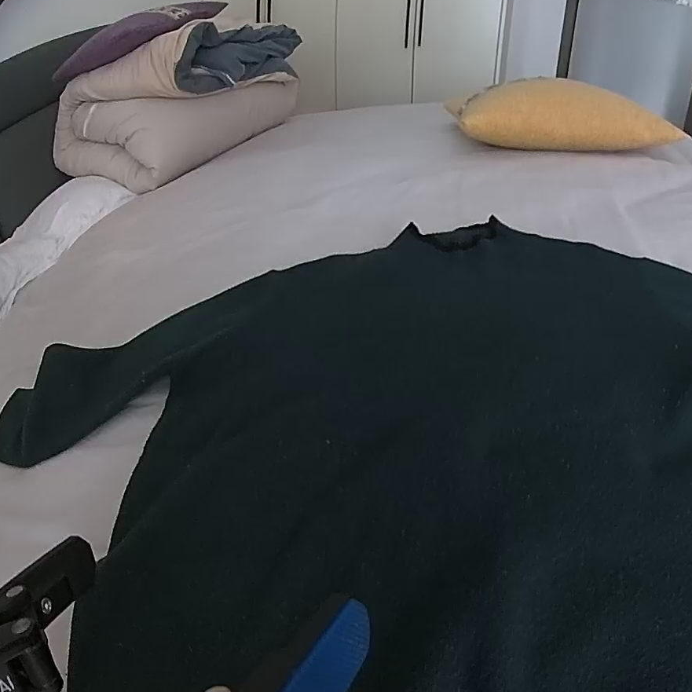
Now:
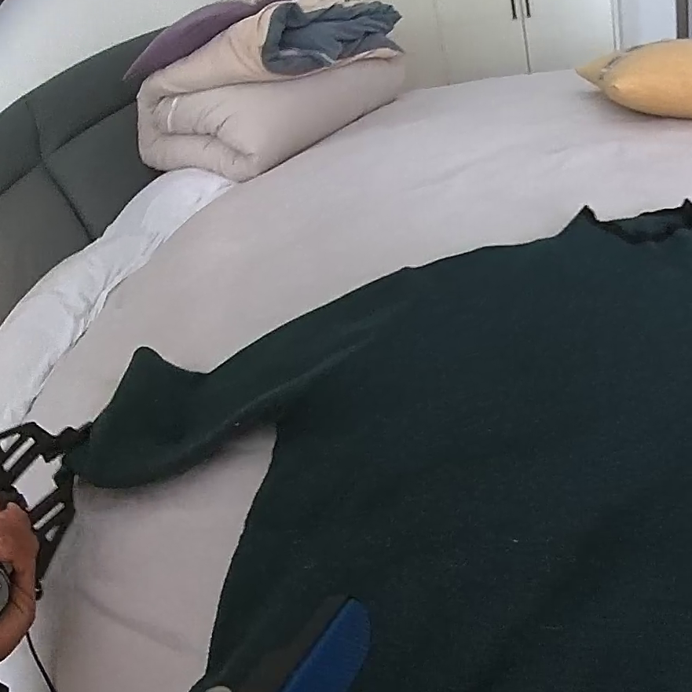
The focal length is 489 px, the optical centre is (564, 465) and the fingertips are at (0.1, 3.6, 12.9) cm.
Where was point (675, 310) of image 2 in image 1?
[462, 296]
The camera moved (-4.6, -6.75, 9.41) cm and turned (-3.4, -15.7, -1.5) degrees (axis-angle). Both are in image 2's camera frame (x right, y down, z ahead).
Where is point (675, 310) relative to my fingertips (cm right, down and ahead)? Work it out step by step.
Match in image 1: (462, 296)
Lens distortion: too large to triangulate
Estimated depth ≈ 28.4 cm
Right of the camera ≈ 6.8 cm
Down from the camera ≈ -9.5 cm
Offset = (right, down, depth) - fingertips = (6.8, -9.5, 28.4) - (0.1, 3.6, 12.9) = (6.7, -13.1, 15.5) cm
Would the fingertips close on that exact spot? no
